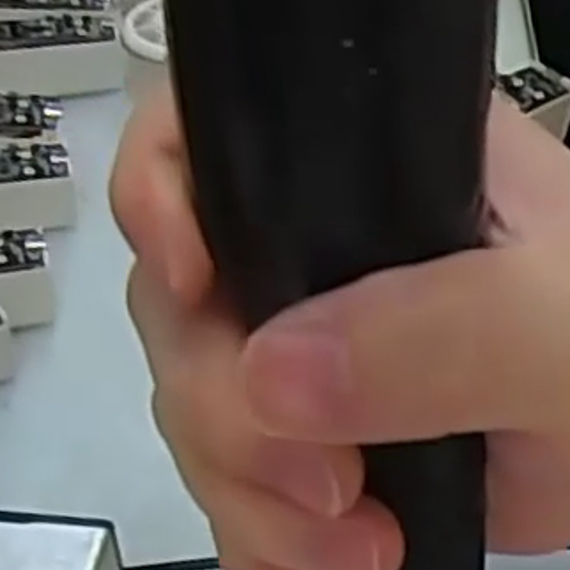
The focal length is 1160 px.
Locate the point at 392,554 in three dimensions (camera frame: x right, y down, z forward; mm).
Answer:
(16, 40, 172)

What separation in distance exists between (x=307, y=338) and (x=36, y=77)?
43.6 cm

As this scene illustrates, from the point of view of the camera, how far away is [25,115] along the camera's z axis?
49.5 cm

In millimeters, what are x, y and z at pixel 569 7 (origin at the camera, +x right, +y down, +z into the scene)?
(240, -234, 1004)

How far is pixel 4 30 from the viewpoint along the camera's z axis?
0.551 metres

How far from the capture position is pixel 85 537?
0.887ft

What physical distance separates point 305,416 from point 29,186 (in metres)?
0.345

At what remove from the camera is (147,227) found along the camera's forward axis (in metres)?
0.165

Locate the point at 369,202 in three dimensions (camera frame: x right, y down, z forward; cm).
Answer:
(1.2, -1.2, 16.4)

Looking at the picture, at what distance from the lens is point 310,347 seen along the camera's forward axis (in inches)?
5.78

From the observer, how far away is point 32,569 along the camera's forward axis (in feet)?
0.871

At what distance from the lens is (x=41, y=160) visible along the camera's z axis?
47.5cm

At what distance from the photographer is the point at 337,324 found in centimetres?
14.7

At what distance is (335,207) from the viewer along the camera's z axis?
0.164 meters

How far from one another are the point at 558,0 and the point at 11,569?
0.844m

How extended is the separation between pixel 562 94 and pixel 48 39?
23.9 cm

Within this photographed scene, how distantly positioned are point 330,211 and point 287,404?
0.031 metres

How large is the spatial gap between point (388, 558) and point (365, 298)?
4.6cm

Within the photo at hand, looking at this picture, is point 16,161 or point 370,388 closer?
point 370,388
